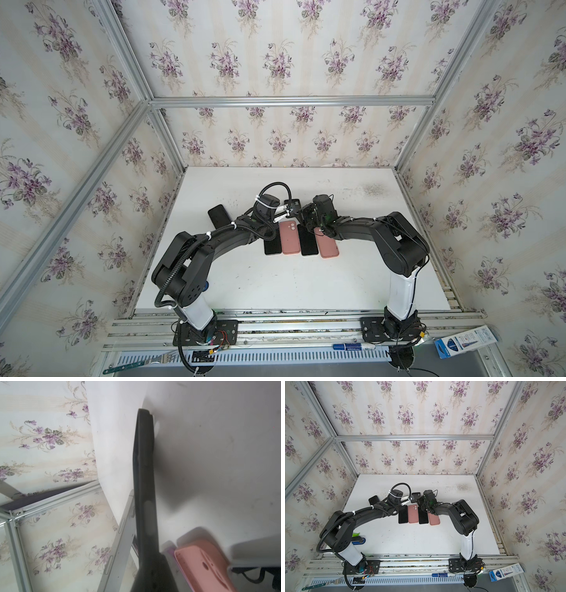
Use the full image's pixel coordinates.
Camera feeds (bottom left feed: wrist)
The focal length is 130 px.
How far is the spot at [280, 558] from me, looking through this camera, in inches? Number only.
2.6

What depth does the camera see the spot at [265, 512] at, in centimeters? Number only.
6.7

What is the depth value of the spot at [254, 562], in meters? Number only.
0.081

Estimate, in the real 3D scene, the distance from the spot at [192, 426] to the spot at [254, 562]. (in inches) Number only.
3.8

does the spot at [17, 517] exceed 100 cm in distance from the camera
No.

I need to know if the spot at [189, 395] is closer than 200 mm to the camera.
Yes.

